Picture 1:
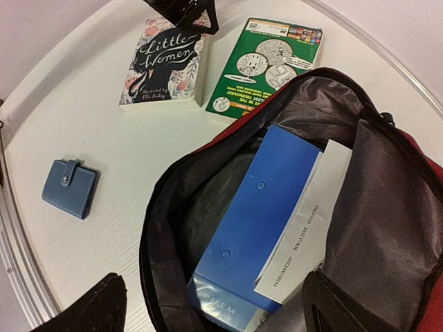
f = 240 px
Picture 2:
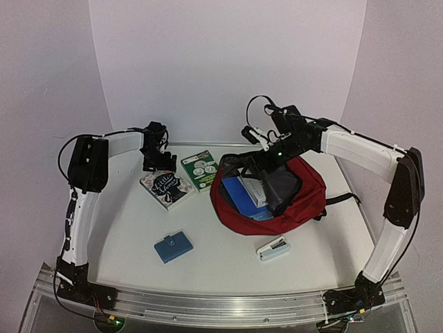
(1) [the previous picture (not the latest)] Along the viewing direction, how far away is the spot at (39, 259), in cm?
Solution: About 31.9 cm.
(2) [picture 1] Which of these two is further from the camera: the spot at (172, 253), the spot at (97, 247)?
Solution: It would be the spot at (97, 247).
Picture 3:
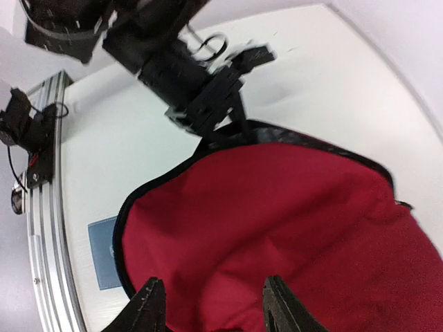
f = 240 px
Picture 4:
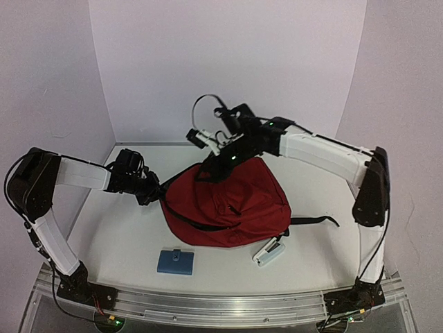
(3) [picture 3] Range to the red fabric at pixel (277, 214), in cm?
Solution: About 25.8 cm.
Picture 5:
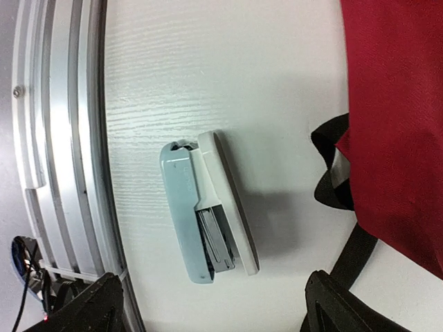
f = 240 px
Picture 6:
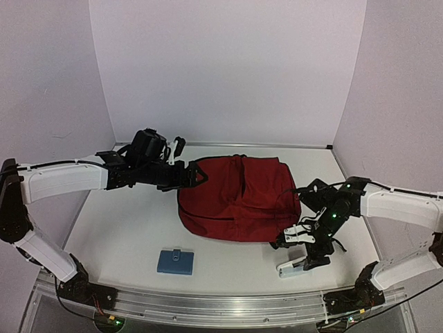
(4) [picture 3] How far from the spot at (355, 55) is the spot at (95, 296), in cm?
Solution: Around 67.4 cm.
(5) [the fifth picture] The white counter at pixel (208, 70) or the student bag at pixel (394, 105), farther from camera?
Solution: The farther one is the white counter.
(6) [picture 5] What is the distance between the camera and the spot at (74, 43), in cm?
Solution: Roughly 14.2 cm.
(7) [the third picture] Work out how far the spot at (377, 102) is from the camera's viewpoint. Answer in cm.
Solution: 36.8 cm or so.
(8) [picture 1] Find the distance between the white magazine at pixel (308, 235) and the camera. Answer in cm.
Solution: That's 21.2 cm.
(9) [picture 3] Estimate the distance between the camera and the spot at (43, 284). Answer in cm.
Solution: It's about 30.6 cm away.
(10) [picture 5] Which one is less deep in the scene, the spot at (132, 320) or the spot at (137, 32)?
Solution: The nearer one is the spot at (137, 32).
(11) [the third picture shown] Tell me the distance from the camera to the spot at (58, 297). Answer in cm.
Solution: Roughly 29.7 cm from the viewpoint.
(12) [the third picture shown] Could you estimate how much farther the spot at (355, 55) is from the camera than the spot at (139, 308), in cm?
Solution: 35.3 cm more distance.
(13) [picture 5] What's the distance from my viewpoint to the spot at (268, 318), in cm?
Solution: About 19.6 cm from the camera.
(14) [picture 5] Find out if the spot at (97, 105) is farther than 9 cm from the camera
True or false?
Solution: true
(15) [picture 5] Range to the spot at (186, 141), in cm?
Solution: That's 16.3 cm.
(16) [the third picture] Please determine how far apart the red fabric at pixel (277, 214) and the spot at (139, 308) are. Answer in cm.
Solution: ~21.3 cm
